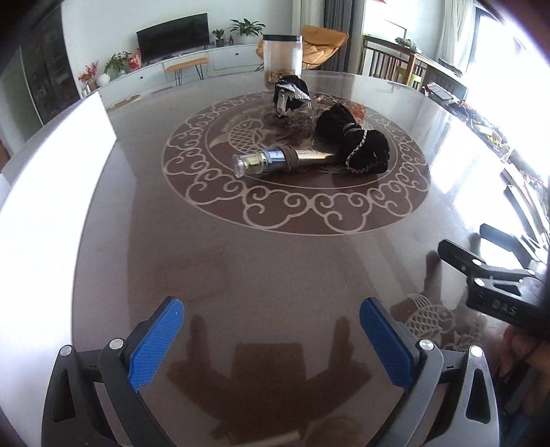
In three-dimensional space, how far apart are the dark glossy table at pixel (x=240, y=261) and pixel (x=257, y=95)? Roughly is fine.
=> around 35 cm
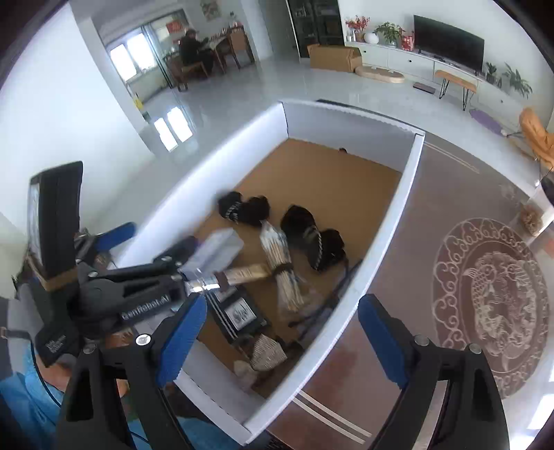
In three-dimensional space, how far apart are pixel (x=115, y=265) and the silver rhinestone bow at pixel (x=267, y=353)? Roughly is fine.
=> around 26 cm
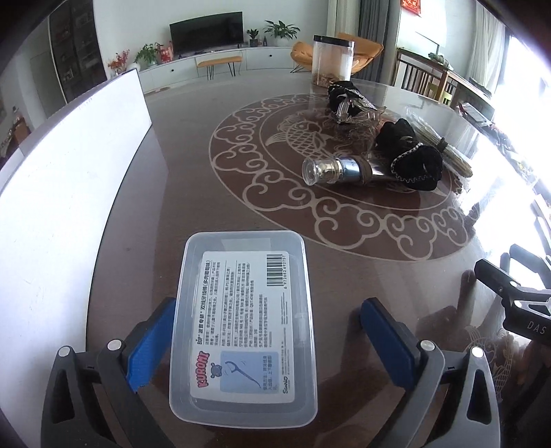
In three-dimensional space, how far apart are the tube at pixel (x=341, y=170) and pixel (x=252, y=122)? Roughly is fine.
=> around 15 cm
